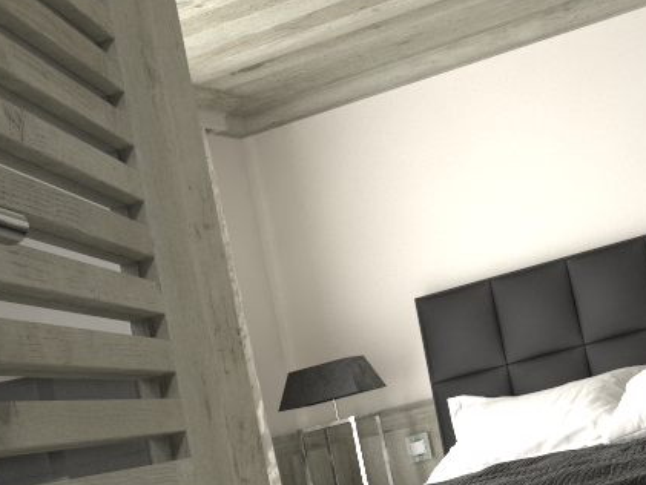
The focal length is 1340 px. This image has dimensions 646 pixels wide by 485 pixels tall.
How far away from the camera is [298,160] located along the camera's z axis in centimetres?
709

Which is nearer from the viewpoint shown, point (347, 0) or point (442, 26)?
point (347, 0)

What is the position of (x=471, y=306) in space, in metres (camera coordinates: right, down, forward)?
(0.71, 0.31, 6.46)

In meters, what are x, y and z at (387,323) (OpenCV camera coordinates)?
(0.33, 0.40, 6.82)

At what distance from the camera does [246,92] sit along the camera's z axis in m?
6.74

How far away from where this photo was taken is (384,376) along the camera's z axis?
6.82 m

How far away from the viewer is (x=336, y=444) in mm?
6935

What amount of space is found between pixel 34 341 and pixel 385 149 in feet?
18.8

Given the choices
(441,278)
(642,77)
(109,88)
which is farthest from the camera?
(441,278)

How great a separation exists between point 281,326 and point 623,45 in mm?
2287

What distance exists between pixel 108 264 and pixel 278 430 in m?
5.48

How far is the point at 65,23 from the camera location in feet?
4.74

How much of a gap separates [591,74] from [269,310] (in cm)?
207

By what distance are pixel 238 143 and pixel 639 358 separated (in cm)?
246

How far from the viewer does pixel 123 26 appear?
167 cm

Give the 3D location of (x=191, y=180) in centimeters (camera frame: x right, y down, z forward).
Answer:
(-17, -9, 186)

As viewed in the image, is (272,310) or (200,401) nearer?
(200,401)

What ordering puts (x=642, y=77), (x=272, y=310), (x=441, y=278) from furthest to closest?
(x=272, y=310) → (x=441, y=278) → (x=642, y=77)

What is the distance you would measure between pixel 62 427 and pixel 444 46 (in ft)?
18.2

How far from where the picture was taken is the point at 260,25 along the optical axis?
225 inches

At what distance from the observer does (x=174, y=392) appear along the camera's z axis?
1567 mm

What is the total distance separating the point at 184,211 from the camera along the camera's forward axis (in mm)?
1771

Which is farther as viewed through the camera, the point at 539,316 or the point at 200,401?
the point at 539,316
